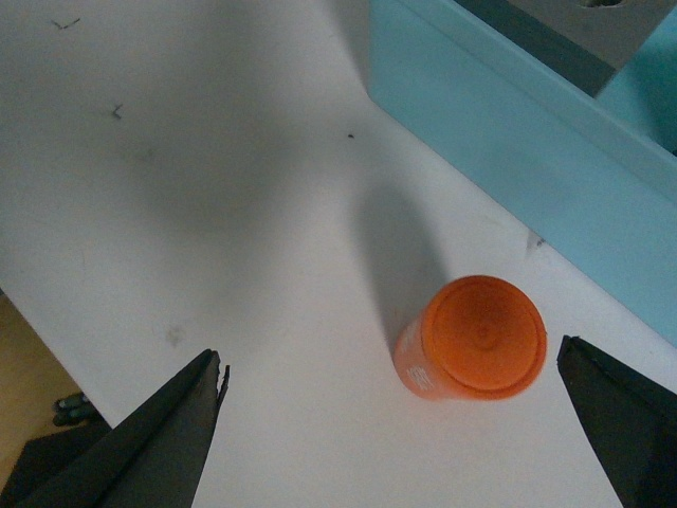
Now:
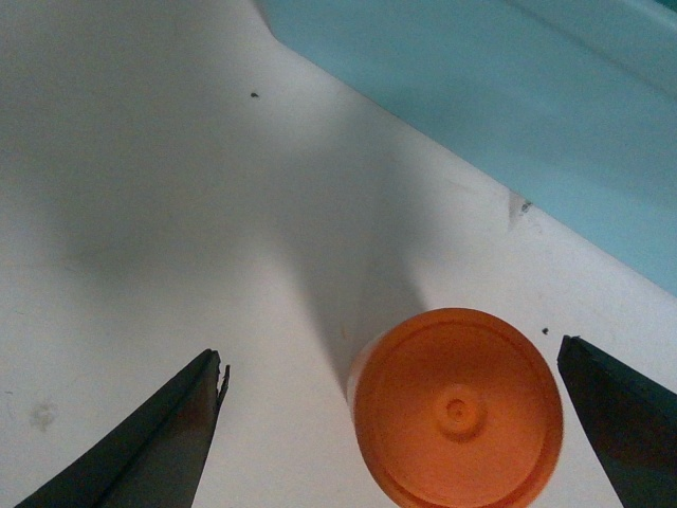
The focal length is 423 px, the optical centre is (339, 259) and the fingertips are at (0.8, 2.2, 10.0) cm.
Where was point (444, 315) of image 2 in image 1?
[483, 280]
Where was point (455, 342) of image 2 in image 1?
[488, 296]
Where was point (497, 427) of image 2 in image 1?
[506, 347]
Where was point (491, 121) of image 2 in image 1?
[522, 177]
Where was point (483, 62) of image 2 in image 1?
[524, 139]
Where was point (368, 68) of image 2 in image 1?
[438, 129]
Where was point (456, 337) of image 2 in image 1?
[489, 293]
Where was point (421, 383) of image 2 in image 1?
[464, 315]
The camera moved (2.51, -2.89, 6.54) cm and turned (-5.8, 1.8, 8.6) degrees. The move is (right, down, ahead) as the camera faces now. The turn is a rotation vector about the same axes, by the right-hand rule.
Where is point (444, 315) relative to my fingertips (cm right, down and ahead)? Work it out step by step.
In image 1: (483, 280)
Lens distortion: small
Without the rotation = (483, 280) rotated by (5.8, -1.8, -8.6) degrees = (467, 217)
Parallax in y = 217 − 315 = -98 px
Pixels from centre = 217 − 259 = -42 px
Depth = (focal length × move down − pixels from centre × move ahead) / parallax = (423 × (-2.89) − (-42) × 6.54) / (-98) = (-1222.47 − (-274.68)) / (-98) = -947.79 / (-98) = 9.7 cm
Right of the camera = (x − centre x) × depth / focal length = (444 − 339) × 9.7 / 423 = 2.4 cm
Down from the camera = (y − centre y) × depth / focal length = (315 − 259) × 9.7 / 423 = 1.3 cm
From the fingertips = (right, down, depth) − fingertips = (2.4, 1.3, 9.7) − (0.8, 2.2, 10.0) = (1.6, -0.9, -0.3) cm
Would the fingertips close on that exact spot? maybe
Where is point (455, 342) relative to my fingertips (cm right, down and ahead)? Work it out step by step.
In image 1: (488, 296)
Lens distortion: small
Without the rotation = (488, 296) rotated by (5.8, -1.8, -8.6) degrees = (474, 232)
Parallax in y = 232 − 342 = -110 px
Pixels from centre = 232 − 259 = -27 px
Depth = (focal length × move down − pixels from centre × move ahead) / parallax = (423 × (-2.89) − (-27) × 6.54) / (-110) = (-1222.47 − (-176.58)) / (-110) = -1045.89 / (-110) = 9.5 cm
Right of the camera = (x − centre x) × depth / focal length = (455 − 339) × 9.5 / 423 = 2.6 cm
Down from the camera = (y − centre y) × depth / focal length = (342 − 259) × 9.5 / 423 = 1.9 cm
From the fingertips = (right, down, depth) − fingertips = (2.6, 1.9, 9.5) − (0.8, 2.2, 10.0) = (1.8, -0.3, -0.5) cm
Would the fingertips close on that exact spot? yes
